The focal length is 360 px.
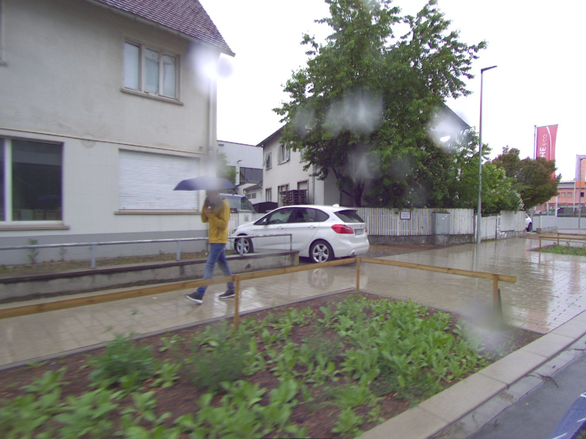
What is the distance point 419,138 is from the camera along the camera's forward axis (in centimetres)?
1425

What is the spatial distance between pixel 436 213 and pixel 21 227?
48.2 ft

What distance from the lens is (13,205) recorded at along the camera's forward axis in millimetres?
8651

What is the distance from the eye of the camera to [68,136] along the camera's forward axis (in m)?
9.17

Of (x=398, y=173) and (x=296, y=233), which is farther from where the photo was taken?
(x=398, y=173)

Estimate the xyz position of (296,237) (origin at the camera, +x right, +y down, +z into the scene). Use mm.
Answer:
(94, 477, 9892)

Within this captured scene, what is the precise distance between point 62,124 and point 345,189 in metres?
11.4

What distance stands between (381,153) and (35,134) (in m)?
11.0

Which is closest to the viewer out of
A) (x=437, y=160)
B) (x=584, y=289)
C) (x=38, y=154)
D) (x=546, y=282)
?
(x=584, y=289)

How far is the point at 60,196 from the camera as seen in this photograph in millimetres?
9247

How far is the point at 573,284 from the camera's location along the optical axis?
7724mm

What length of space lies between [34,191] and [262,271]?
5868 millimetres

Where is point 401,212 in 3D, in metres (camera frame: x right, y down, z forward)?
(4.82, -0.30, 16.04)

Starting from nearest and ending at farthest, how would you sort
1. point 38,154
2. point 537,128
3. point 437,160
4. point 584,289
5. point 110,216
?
1. point 584,289
2. point 38,154
3. point 110,216
4. point 437,160
5. point 537,128

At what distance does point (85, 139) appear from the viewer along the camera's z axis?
948 cm

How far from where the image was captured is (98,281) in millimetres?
6022

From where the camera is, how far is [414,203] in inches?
651

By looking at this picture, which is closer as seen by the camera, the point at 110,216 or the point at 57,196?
the point at 57,196

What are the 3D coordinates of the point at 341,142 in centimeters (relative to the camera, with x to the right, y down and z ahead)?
(230, -350, 1704)

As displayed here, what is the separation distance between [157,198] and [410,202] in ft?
35.1

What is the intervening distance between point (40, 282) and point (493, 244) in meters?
20.2

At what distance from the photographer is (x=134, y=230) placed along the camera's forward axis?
10.3 meters

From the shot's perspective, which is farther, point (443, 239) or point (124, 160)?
point (443, 239)
